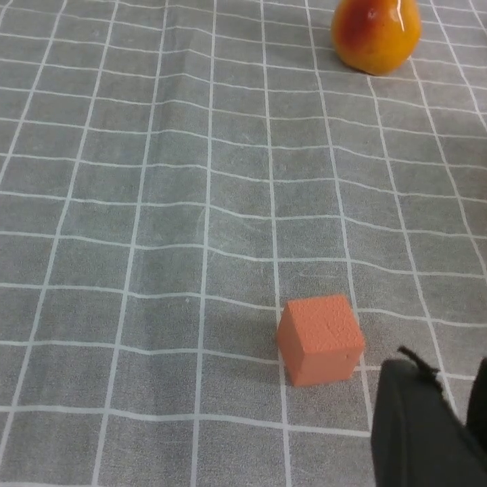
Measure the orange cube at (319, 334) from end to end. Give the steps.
Actual span ≈ 4.8 cm
Edges: (314, 297), (327, 382)
Span in the image = √((327 - 314)² + (382 - 297)²) = 86 px
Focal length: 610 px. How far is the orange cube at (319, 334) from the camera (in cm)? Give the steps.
Distance = focal length × actual span / span in the image = 610 × 4.8 / 86 = 34.0 cm
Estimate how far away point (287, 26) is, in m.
0.60
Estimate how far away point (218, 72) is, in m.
0.54
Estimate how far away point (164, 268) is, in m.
0.39
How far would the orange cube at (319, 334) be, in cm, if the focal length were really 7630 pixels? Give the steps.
Distance = focal length × actual span / span in the image = 7630 × 4.8 / 86 = 425.9 cm
